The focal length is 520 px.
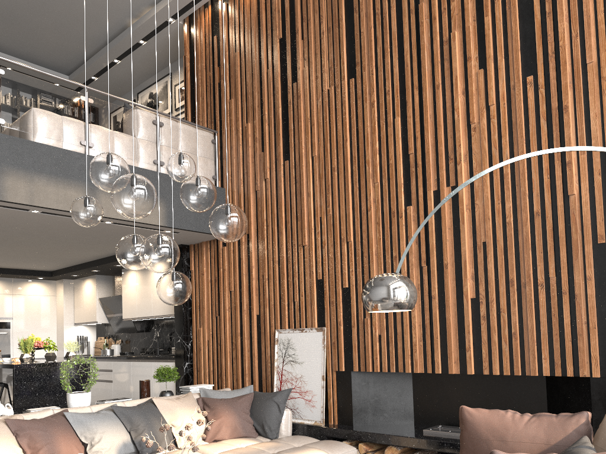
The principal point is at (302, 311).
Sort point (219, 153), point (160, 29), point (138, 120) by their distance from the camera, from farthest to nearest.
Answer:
point (160, 29)
point (219, 153)
point (138, 120)

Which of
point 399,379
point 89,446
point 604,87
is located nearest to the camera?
point 604,87

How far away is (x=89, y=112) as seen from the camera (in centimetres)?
976

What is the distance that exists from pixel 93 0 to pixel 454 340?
21.4ft

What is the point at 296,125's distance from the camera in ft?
18.6

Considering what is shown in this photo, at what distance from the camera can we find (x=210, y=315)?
6.65 meters

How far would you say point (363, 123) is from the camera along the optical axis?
510cm

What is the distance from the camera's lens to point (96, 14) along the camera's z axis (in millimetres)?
7230

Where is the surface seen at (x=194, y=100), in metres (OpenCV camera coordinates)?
(-1.45, -2.84, 6.96)

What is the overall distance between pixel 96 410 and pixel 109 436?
1.45ft

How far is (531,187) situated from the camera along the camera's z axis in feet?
13.2

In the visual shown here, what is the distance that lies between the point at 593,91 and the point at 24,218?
515 cm

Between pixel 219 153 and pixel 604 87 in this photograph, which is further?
pixel 219 153

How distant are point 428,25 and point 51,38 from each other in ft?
19.7

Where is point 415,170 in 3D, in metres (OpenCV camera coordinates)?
(1.02, -1.28, 4.71)

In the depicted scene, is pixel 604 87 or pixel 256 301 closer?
pixel 604 87

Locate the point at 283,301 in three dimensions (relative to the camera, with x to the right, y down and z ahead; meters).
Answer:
(-0.22, -0.11, 5.76)

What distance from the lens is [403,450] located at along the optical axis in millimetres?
4711

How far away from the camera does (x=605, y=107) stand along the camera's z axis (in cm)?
368

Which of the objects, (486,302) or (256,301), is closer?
(486,302)

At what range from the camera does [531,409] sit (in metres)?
4.43

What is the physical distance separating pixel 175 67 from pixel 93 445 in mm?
6308

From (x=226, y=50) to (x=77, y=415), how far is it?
4.78 meters
